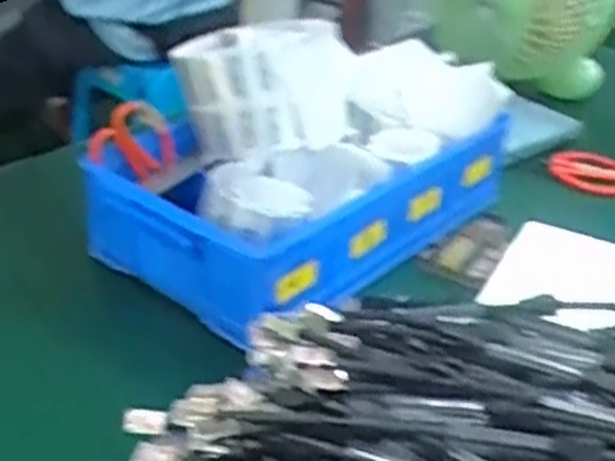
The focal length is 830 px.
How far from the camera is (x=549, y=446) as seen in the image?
42.8 cm

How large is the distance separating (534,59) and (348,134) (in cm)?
41.3

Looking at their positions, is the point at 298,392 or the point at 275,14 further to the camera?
the point at 275,14

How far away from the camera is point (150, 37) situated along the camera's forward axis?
199.4 centimetres

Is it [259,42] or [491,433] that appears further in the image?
[259,42]

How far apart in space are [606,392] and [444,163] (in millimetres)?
295

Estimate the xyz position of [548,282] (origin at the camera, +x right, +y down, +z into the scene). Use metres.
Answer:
(0.188, 0.041, 0.653)

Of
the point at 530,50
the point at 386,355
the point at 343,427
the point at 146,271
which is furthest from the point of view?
the point at 530,50

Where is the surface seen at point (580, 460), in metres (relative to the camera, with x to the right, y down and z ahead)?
(0.139, 0.117, 0.426)

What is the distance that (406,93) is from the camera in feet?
2.542

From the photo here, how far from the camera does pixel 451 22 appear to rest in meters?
1.107

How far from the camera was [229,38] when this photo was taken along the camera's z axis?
68.1cm

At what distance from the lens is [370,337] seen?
49.1 centimetres

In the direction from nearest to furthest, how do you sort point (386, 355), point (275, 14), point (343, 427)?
point (343, 427)
point (386, 355)
point (275, 14)

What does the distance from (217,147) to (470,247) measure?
0.763 ft

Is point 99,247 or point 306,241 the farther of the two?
point 99,247

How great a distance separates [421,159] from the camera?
689mm

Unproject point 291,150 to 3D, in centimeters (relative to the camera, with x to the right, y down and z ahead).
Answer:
(-1.3, -6.6, 68.7)

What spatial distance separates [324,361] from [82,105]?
2493 mm

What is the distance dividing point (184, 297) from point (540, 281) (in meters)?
0.278

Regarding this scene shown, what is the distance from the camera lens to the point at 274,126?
67.6 cm

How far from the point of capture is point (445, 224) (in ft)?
2.527

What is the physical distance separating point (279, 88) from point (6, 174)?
475 mm
